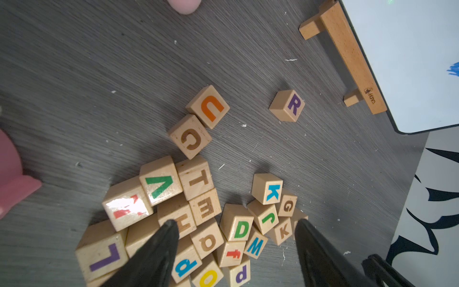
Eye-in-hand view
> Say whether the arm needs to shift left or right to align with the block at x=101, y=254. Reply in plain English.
In this image, the block at x=101, y=254 sits on the gripper's left.
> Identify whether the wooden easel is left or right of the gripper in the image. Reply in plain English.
Relative to my fingers, the wooden easel is on my right.
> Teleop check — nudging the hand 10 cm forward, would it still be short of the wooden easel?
Yes
